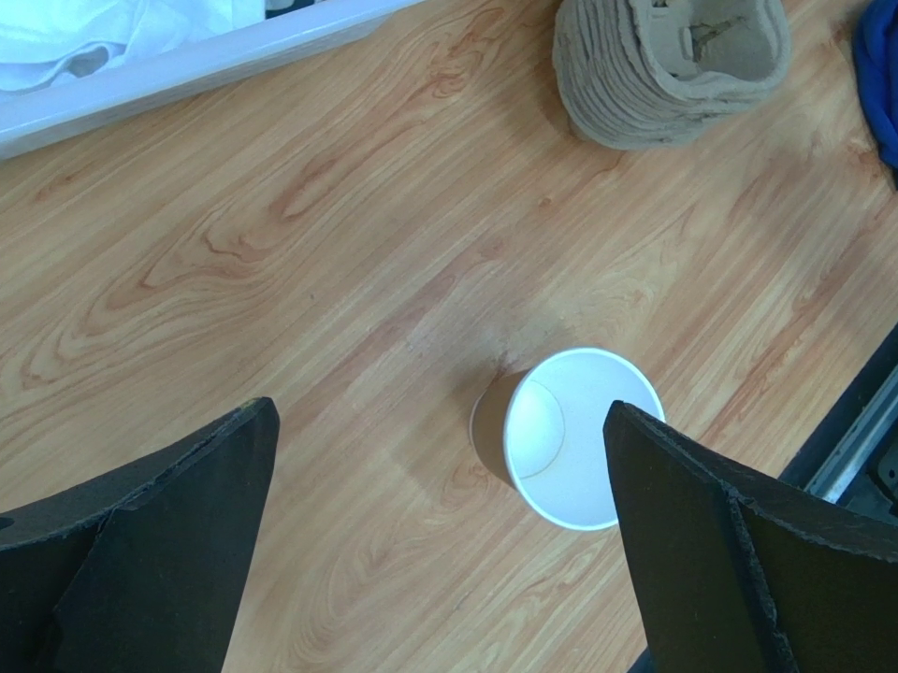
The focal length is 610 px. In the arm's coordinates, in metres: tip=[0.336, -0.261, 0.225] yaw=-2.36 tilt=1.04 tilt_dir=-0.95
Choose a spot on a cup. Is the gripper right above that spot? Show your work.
Cup: at (567, 437)
Spot straight below the gripper: (346, 422)
Error right in the image ≈ 0.137 m
Error up in the image ≈ -0.008 m
Image right, in the arm's axes = (cos(yaw), sin(yaw)) = (cos(-2.36), sin(-2.36)) = (-0.710, -0.704)
Image up, in the arm's axes = (-sin(yaw), cos(yaw)) = (0.704, -0.710)
Move = error right × image right + error up × image up = 0.137 × (-0.710, -0.704) + (-0.008) × (0.704, -0.710) = (-0.103, -0.091) m
Target = tip + move = (0.336, -0.261) + (-0.103, -0.091) = (0.233, -0.352) m
Distance to move = √((-0.103)² + (-0.091)²) = 0.137 m
Lined up (within 0.02 m)? 0.137 ≥ 0.02, so no
